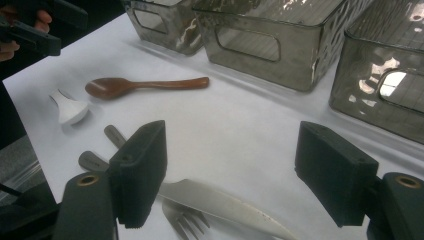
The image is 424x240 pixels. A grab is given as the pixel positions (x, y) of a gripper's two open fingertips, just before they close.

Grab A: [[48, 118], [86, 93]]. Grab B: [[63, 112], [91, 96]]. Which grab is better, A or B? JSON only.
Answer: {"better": "A", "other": "blocked"}

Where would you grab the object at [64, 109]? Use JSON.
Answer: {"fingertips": [[55, 114], [82, 97]]}

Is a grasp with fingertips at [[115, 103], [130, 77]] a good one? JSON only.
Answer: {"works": true}

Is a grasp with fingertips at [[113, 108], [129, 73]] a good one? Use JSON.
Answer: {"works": true}

